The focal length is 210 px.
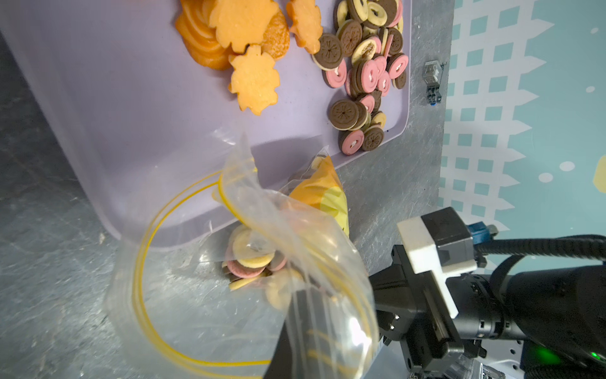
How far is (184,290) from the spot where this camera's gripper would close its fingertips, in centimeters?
10.9

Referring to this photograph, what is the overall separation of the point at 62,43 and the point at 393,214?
42.8 centimetres

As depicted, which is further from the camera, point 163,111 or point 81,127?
point 163,111

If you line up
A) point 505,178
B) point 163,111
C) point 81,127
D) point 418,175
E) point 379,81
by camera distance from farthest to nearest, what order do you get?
point 505,178 > point 418,175 > point 379,81 > point 163,111 > point 81,127

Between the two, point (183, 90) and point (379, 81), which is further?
point (379, 81)

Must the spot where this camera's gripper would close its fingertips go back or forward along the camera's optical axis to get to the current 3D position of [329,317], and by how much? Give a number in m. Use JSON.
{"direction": "back", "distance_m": 0.019}

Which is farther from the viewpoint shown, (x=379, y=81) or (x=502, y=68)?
(x=502, y=68)

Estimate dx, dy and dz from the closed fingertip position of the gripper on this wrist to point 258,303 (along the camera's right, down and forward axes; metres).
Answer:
(-0.046, 0.059, 0.111)

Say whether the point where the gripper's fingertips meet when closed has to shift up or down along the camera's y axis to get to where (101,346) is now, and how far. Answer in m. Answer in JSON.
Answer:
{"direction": "down", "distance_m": 0.040}

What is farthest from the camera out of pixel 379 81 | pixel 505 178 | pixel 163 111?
pixel 505 178

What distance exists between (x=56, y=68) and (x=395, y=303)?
0.922ft

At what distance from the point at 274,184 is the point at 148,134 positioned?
3.88 inches

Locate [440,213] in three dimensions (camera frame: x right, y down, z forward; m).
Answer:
(0.115, 0.023, 0.180)

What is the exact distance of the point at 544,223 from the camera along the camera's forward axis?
0.494m

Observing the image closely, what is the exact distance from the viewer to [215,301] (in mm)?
173

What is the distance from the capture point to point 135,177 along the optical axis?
123 mm

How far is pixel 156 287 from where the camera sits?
14.1cm

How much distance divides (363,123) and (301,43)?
0.101 m

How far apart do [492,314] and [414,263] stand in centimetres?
12.2

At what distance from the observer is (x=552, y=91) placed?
0.427 metres

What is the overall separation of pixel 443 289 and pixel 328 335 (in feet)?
0.519

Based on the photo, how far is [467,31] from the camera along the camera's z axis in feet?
1.621

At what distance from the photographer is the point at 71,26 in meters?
0.099

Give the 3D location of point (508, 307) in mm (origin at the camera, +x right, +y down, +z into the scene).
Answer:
(198, 113, 206)

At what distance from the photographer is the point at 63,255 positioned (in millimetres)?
110

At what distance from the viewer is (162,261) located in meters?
0.142

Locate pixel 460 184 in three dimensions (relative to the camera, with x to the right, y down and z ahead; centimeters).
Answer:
(43.6, 0.1, 59.7)
